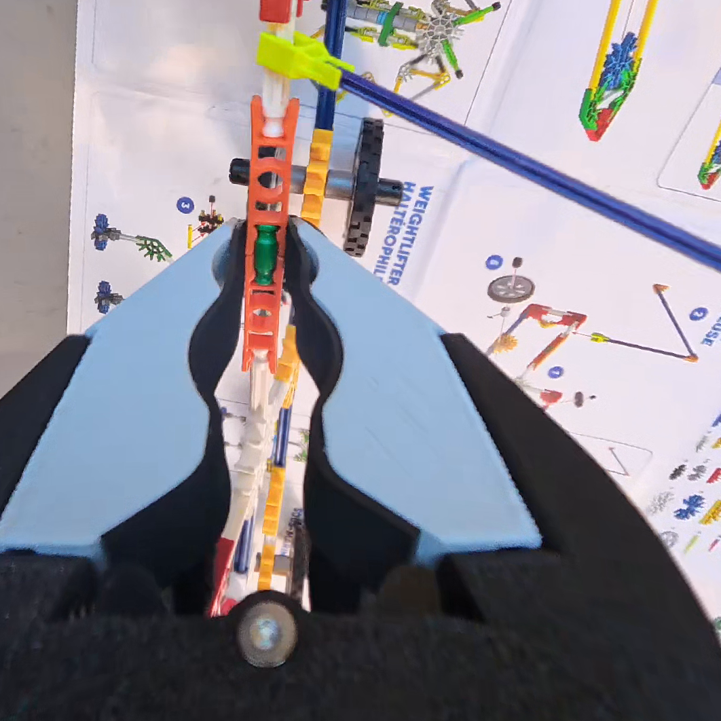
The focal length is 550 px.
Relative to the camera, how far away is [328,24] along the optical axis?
133mm

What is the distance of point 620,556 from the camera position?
0.072 metres

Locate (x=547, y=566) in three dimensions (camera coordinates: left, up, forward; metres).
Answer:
(-0.020, -0.022, 0.070)

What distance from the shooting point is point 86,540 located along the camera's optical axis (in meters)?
0.063

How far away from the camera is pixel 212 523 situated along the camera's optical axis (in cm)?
7.4

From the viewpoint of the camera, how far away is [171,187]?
0.195 metres

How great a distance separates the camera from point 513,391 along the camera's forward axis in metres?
0.091

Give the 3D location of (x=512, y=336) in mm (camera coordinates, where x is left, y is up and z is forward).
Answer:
(-62, 14, 251)

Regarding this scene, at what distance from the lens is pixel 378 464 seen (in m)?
0.077

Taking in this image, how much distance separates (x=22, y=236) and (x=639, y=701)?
0.230 m

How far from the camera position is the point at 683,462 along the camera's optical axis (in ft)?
0.989

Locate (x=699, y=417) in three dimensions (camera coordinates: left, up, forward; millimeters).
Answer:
(-149, -21, 285)

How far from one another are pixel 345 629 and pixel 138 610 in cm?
2.1

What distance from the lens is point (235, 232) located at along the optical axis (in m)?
0.120
